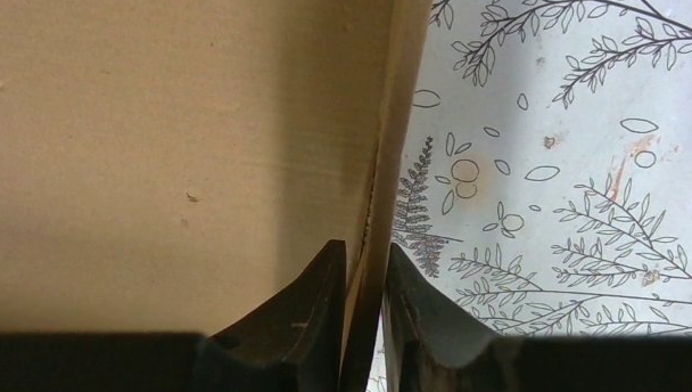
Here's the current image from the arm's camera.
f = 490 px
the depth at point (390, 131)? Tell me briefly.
Roughly 0.115 metres from the viewpoint.
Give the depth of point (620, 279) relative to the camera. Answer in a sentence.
It's about 0.164 metres away.
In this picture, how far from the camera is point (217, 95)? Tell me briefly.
0.157 metres or so.
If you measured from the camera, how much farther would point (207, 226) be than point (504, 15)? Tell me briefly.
Approximately 0.031 metres.
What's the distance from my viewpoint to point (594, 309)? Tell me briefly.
Close to 0.169 metres.
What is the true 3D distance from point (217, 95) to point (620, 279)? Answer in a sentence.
I'd say 0.148 metres.
